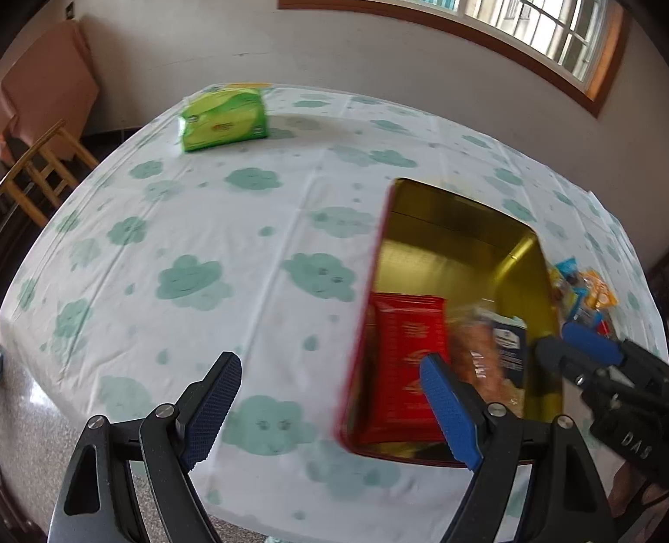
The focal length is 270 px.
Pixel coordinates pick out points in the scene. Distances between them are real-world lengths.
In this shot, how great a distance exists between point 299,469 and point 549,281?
0.268 meters

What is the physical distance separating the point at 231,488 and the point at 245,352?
0.345 feet

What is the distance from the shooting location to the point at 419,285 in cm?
23.7

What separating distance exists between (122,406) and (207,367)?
0.292 ft

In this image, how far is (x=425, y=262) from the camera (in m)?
0.254

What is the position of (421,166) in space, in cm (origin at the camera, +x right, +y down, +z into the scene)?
(12.6, -15.3, 35.4)

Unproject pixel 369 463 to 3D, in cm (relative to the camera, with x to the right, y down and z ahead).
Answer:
(2.5, 13.4, 15.1)

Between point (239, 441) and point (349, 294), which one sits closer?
point (239, 441)

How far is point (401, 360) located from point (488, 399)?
7.4cm

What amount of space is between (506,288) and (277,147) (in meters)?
0.342

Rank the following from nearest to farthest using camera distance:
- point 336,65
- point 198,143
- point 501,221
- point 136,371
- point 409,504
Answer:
point 409,504
point 136,371
point 501,221
point 198,143
point 336,65

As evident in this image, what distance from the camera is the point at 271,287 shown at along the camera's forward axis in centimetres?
22.1

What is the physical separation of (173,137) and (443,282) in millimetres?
468

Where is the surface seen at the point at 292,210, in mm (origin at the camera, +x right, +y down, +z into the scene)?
(-44, -64, 273)

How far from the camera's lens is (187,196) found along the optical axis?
0.275 metres

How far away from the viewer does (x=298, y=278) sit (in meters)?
0.228

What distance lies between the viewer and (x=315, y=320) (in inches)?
8.23

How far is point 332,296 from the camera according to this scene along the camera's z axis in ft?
0.730

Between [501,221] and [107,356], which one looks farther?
[501,221]

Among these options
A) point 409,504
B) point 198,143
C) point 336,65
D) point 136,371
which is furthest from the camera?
point 336,65

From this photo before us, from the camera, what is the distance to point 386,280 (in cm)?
23.7

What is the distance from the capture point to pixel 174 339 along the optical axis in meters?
0.184

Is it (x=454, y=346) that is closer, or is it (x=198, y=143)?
(x=454, y=346)
